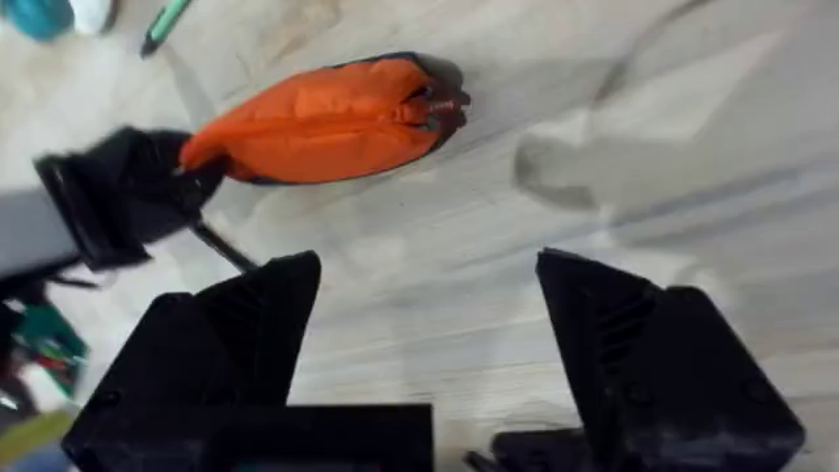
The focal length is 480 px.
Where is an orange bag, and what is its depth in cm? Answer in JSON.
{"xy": [357, 117], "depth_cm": 32.0}
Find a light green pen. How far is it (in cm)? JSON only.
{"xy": [164, 24], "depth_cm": 47.8}
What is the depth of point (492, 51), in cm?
34.4
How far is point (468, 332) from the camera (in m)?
0.415
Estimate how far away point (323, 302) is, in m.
0.487
